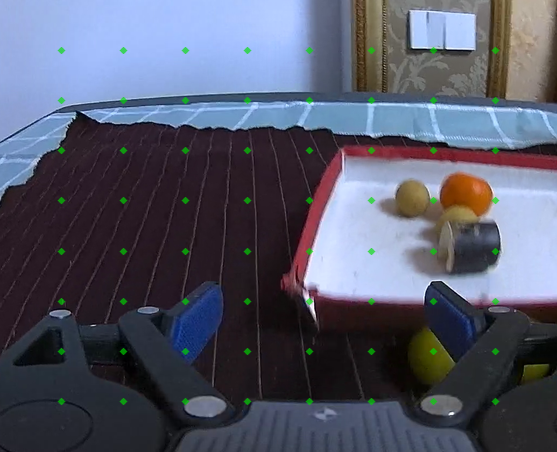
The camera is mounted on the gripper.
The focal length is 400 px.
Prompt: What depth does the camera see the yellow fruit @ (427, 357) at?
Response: 6.8 inches from the camera.

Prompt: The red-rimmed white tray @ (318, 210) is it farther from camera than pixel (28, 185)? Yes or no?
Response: No

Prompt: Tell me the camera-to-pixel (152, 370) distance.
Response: That's 3.0 inches.

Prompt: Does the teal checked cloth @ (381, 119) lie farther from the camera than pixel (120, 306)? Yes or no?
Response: Yes

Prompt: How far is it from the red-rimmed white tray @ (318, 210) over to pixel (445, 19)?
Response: About 29.8 inches.

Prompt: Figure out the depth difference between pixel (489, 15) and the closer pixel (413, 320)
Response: Something like 22.8 inches.

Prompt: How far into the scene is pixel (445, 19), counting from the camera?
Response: 30.3 inches.

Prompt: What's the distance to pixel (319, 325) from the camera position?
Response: I'd estimate 8.4 inches.

